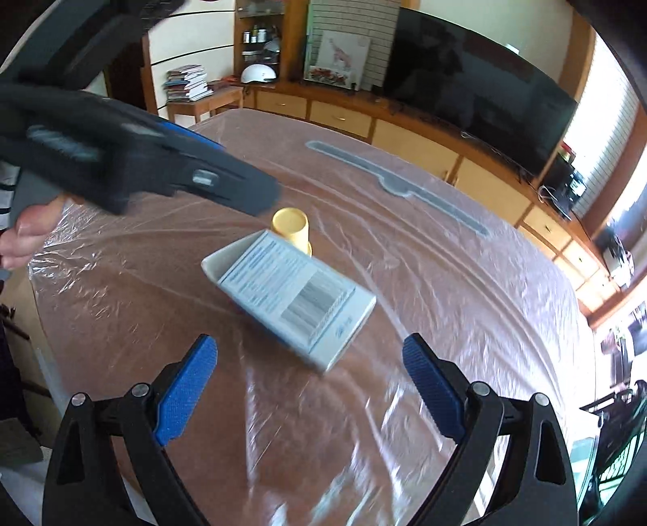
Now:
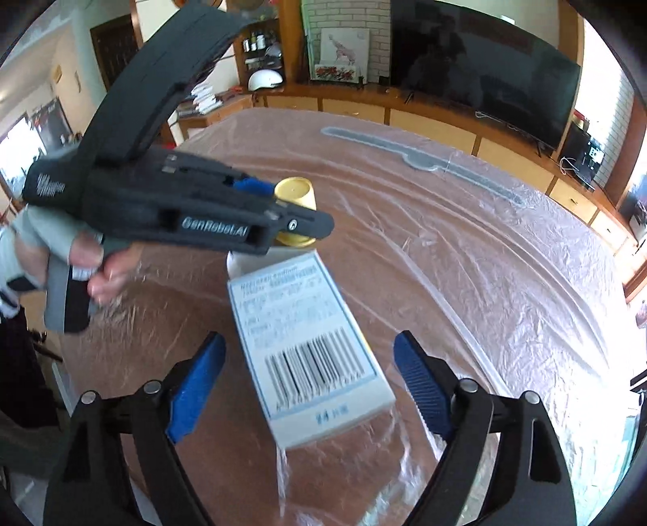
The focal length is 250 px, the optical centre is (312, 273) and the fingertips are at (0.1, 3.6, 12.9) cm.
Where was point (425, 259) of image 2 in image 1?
[385, 281]
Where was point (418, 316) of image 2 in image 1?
[374, 332]
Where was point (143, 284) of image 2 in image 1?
[127, 280]
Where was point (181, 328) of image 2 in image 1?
[165, 325]
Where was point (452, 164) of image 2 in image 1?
[426, 191]
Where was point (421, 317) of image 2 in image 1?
[377, 333]
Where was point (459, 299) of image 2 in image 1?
[412, 320]
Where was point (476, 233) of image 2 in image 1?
[437, 260]
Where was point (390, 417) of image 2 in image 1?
[343, 415]
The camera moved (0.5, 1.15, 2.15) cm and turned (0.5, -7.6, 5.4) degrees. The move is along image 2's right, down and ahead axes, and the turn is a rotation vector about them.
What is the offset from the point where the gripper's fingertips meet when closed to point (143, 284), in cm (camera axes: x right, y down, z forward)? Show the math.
Match in image 1: (127, 280)
Lens distortion: too large to triangulate
Estimated depth: about 16.8 cm
Right of the camera: about -13.6 cm
Down from the camera: about 0.9 cm
Offset = (right, down, depth) - fingertips = (-13.6, 0.9, 16.8) - (0.1, 3.6, 12.9) = (-13.7, -2.7, 3.9) cm
Is that point where the fingertips would close? no
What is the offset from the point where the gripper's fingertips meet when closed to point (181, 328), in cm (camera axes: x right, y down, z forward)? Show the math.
Match in image 1: (165, 325)
Lens distortion: too large to triangulate
Estimated depth: about 14.6 cm
Right of the camera: about -8.6 cm
Down from the camera: about 3.6 cm
Offset = (right, down, depth) - fingertips = (-8.6, 3.6, 14.6) - (0.1, 3.6, 12.9) = (-8.7, 0.0, 1.7) cm
Is that point where the fingertips would close? no
